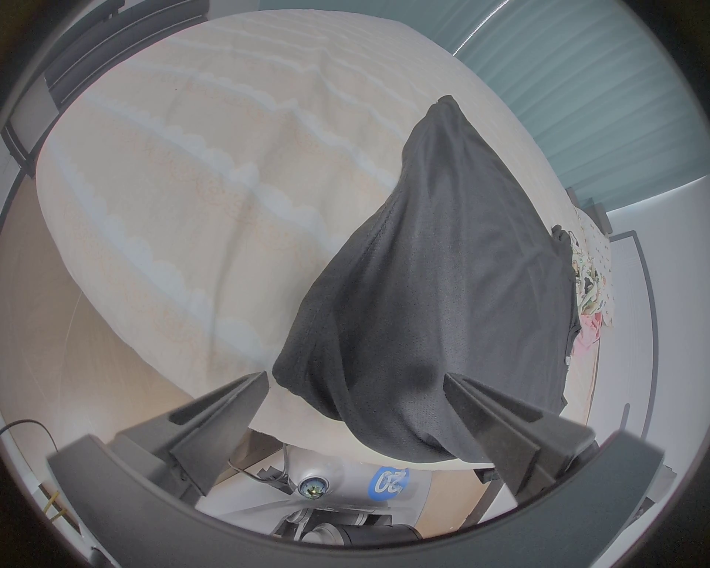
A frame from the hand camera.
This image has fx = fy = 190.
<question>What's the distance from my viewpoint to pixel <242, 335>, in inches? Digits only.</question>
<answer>3.5</answer>
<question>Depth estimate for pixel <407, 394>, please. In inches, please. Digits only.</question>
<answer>4.3</answer>
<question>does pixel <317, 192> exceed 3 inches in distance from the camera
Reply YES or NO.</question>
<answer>YES.</answer>
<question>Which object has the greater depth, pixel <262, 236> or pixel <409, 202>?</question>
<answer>pixel <409, 202></answer>
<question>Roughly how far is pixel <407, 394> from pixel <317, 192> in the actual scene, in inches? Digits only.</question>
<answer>5.6</answer>
